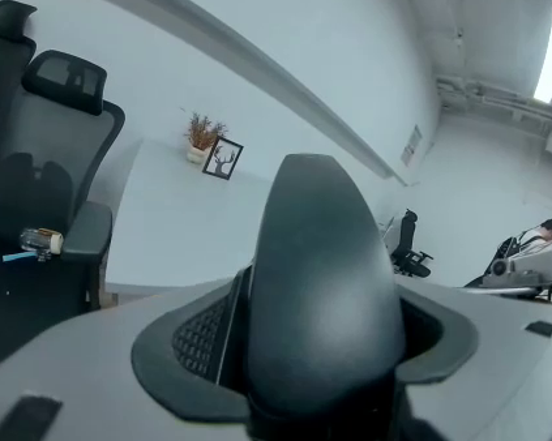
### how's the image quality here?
a bit soft and hazy, with a cool tint

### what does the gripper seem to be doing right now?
it's hard to tell, but it seems to be moving around an office without clearly holding anything.

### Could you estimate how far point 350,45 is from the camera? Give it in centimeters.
Approx. 101.2 centimeters

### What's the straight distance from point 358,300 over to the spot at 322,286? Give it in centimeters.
Approx. 1.7 centimeters

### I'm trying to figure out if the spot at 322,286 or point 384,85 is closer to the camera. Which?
The spot at 322,286

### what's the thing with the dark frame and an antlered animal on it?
it's a framed picture of a deer.

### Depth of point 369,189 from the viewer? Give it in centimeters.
Approx. 236.7 centimeters

